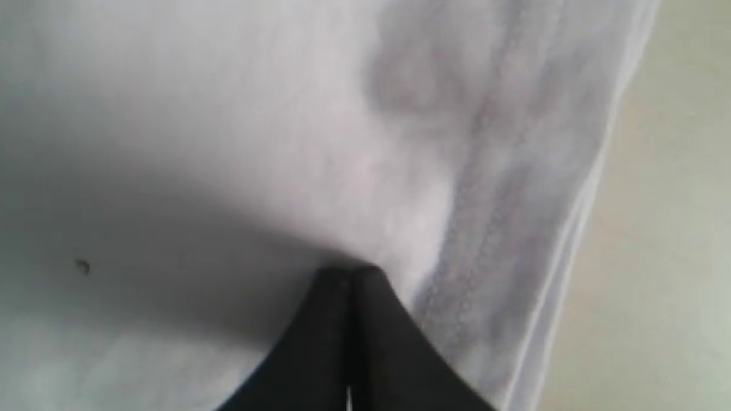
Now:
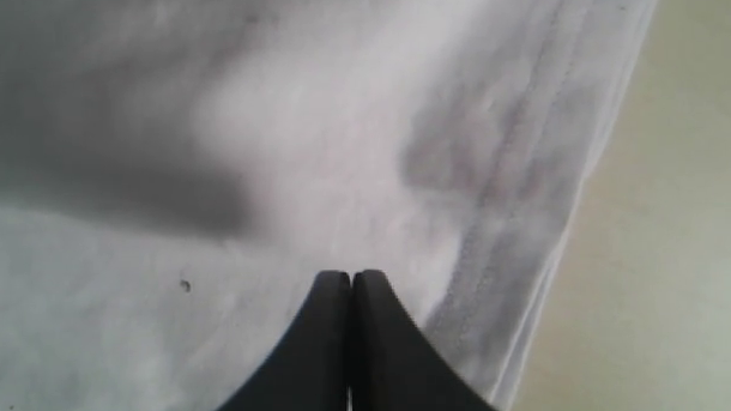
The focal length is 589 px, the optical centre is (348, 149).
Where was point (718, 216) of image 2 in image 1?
out of view
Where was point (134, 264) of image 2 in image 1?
[41, 368]
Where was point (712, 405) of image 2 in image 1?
out of view
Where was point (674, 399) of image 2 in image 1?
out of view
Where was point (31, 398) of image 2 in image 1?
out of view
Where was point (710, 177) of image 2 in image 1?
out of view
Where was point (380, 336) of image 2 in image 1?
on the gripper
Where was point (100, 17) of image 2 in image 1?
out of view
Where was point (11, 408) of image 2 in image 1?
out of view
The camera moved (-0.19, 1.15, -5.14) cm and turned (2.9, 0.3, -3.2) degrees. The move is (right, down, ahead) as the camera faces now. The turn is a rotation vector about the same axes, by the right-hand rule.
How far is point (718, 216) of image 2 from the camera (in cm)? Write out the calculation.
Same point in image 1: out of view, so can't triangulate
Estimated depth ≈ 15.9 cm
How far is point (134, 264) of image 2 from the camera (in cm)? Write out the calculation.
Same point in image 1: (41, 368)
Lens distortion: small
Without the rotation = (41, 368) rotated by (-2.9, -0.3, 3.2) degrees = (18, 385)
Disparity in y = 385 − 264 = 121 px
Pixels from centre = 385 − 149 = 236 px
Depth = (focal length × move down − pixels from centre × move ahead) / disparity = (589 × 1.15 − 236 × (-5.14)) / 121 = (677.35 − (-1213.04)) / 121 = 1890.39 / 121 = 15.6 cm
